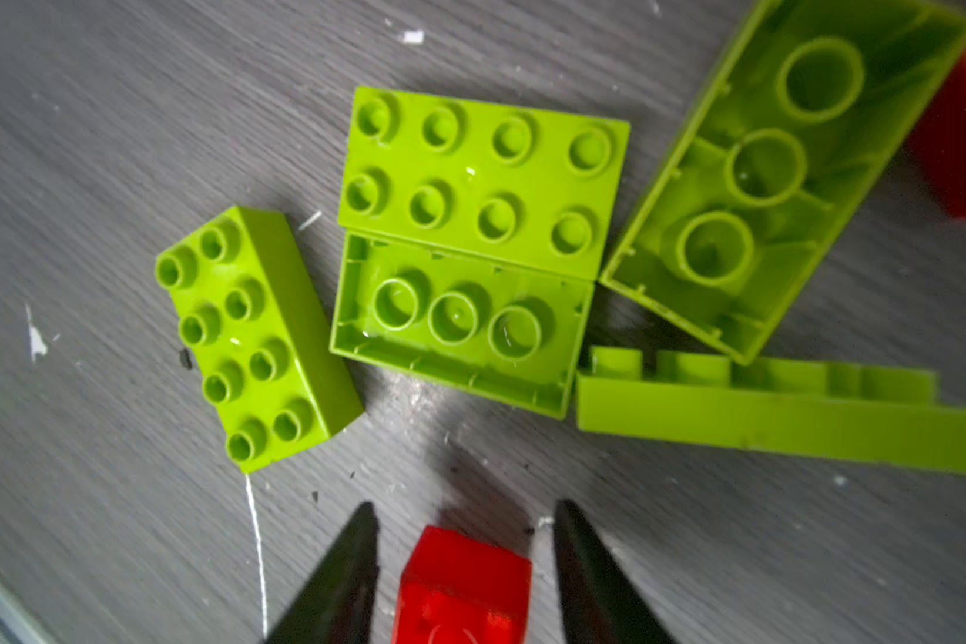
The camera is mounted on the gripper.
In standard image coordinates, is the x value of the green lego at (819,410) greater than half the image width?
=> yes
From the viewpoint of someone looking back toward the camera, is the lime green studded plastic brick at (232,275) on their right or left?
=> right
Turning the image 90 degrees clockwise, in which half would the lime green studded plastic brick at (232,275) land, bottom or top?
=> top
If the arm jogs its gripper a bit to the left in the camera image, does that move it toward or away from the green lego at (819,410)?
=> away from
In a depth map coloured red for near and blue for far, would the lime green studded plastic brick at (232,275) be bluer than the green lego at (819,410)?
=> yes
